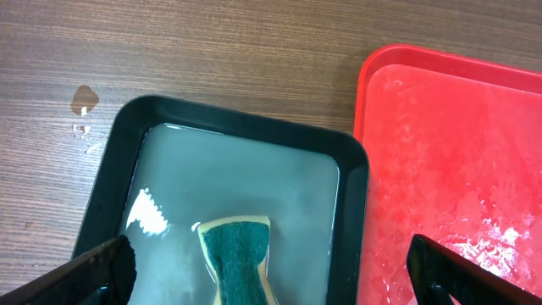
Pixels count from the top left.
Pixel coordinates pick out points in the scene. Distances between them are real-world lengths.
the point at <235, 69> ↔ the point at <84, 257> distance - 216 millimeters
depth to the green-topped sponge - 192 millimeters
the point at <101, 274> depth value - 78 millimeters
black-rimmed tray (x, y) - <229, 136>
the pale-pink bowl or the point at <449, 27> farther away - no pale-pink bowl in view
